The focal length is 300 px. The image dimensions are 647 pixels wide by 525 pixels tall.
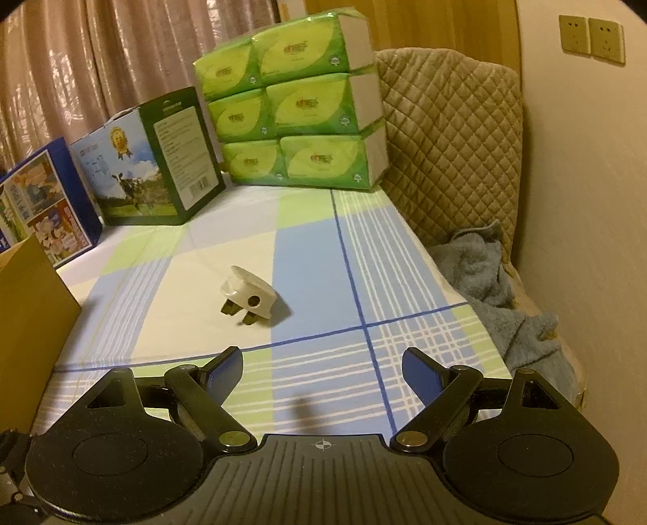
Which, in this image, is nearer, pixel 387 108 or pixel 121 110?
pixel 387 108

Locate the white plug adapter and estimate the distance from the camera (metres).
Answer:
(249,299), 0.234 metres

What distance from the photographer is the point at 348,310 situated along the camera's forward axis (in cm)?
25.2

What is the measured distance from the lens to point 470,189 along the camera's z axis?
58.5cm

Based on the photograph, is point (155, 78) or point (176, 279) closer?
point (176, 279)

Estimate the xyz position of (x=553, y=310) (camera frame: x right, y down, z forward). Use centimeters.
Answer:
(60.5, 8.4, 62.0)

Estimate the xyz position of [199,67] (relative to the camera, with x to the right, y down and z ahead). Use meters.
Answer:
(-0.195, -0.334, 0.363)

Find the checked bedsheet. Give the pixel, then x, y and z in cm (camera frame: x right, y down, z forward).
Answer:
(307, 250), at (-1.6, -3.0, 32.4)

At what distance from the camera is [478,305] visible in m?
0.453

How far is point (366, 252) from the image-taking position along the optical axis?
30.5 centimetres

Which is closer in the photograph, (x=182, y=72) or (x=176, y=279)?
(x=176, y=279)

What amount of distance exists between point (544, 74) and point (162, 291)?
83.6cm

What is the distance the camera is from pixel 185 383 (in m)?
0.079

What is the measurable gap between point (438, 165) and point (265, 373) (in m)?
0.533

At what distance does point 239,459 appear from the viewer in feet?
0.165

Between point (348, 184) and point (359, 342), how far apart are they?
0.830ft

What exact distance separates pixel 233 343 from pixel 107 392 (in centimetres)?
18.0

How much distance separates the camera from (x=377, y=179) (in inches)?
16.06

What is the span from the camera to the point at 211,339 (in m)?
0.250
